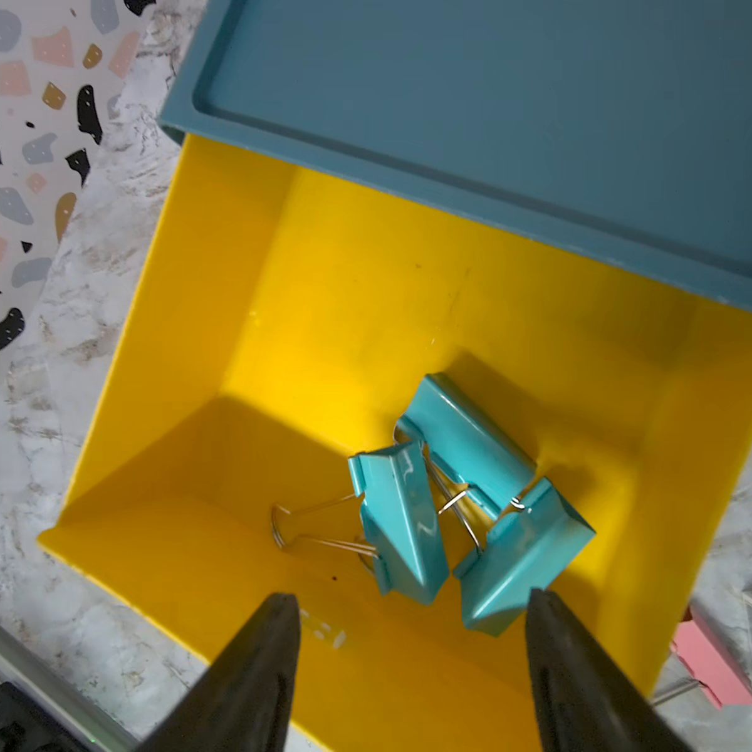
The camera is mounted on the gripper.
- What two moves in the plane normal to the approach direction would put the TCP in line with the yellow drawer at pixel x=186, y=365, in inches? Digits only. Count right and down as positive.
= [-3.7, -0.5]
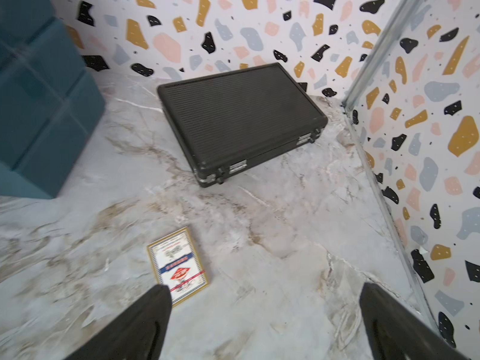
- What two moves in the plane normal to the approach direction would put the TCP in line with the flat black case at pixel x=242, y=122, in inches? Digits only. Count right and down as positive.
= [-1.9, -0.3]
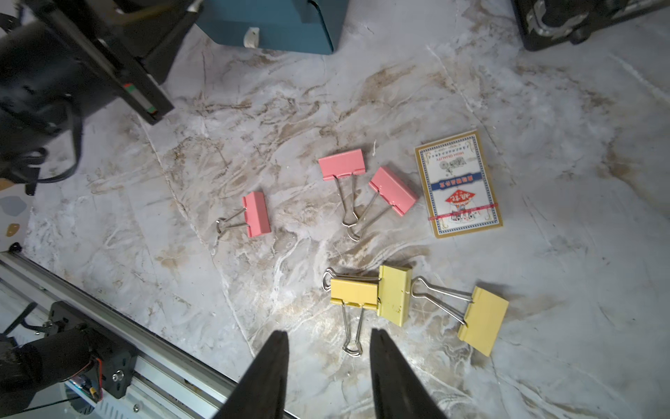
- What two moves in the plane normal to the approach direction would put the TCP in line with the printed card box at pixel x=458, y=185, in inches? Digits only. Use signs: + is right and down.
= [4.8, -0.2]
